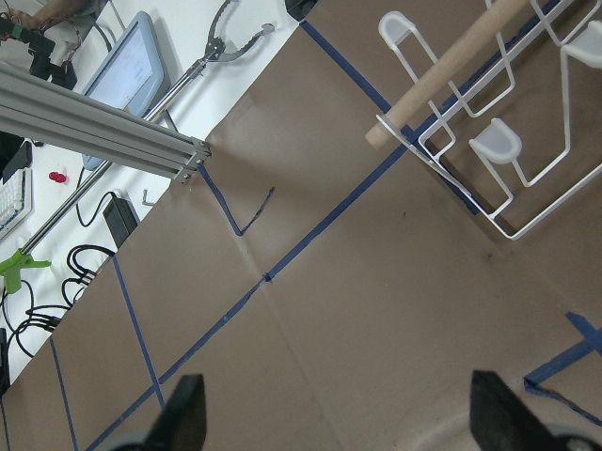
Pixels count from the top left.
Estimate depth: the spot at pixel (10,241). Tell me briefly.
46.4 in.

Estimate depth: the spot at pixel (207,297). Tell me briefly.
23.4 in.

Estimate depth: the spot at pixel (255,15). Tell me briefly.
28.9 in.

